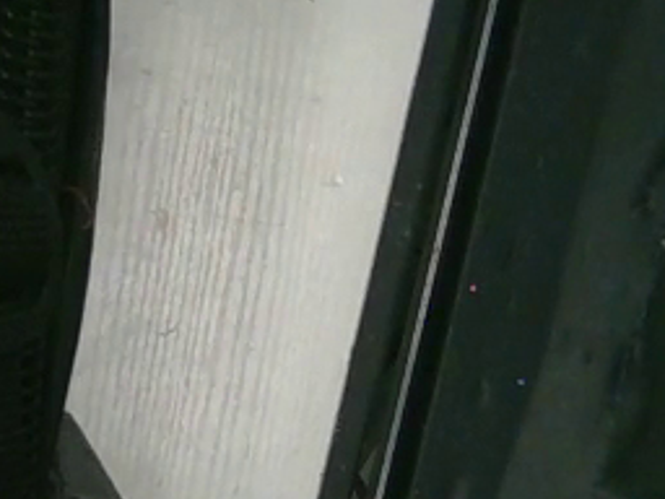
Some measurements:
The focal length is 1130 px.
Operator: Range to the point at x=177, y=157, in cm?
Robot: ~33.7 centimetres.
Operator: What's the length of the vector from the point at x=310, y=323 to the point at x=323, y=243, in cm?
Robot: ~2.5 centimetres.
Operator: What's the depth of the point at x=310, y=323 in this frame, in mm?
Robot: ~359 millimetres.
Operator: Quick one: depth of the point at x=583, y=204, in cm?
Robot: ~38.2 centimetres.
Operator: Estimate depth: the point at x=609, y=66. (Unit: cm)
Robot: ~37.9 centimetres.
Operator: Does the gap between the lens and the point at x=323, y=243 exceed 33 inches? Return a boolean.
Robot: False
